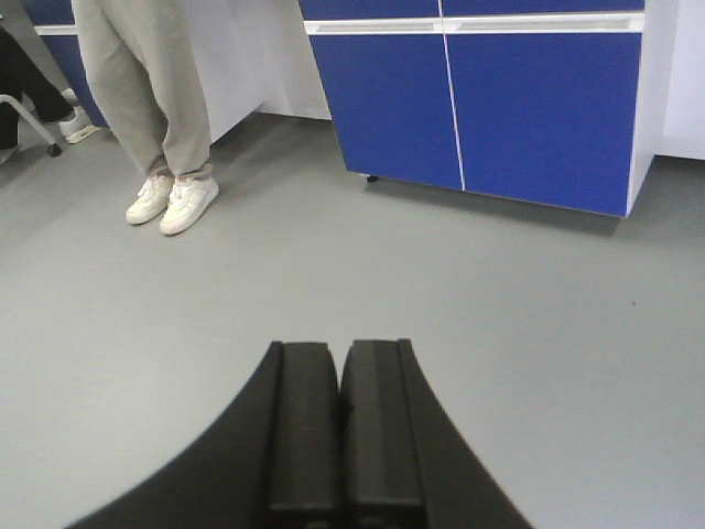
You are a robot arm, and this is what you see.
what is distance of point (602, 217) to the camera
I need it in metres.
About 1.354 m from the camera.
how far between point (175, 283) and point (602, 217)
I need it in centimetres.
115.5 cm or so.
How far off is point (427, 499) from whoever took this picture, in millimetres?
Estimated at 78 mm.
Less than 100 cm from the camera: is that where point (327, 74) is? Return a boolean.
false
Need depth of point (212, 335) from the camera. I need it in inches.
The camera is 53.2 in from point (212, 335).
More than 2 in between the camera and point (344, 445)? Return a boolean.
true
